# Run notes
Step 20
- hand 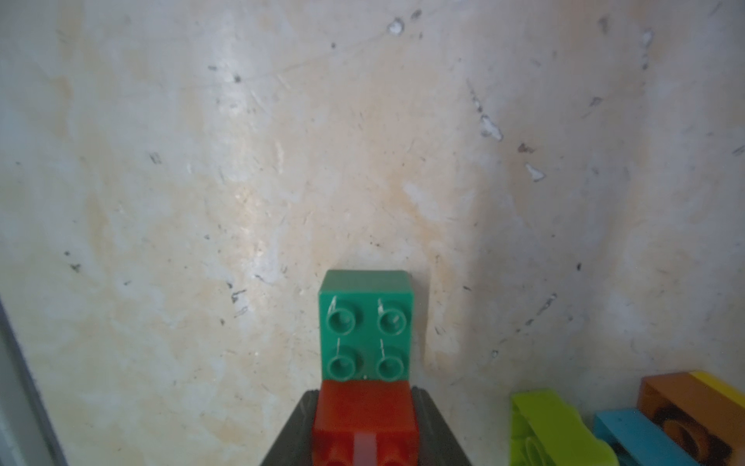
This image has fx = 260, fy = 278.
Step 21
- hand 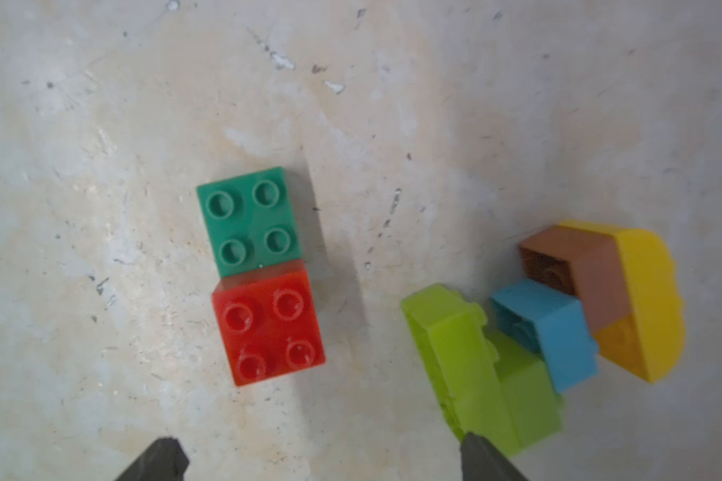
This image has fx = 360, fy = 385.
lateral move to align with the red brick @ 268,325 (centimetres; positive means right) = -1.8
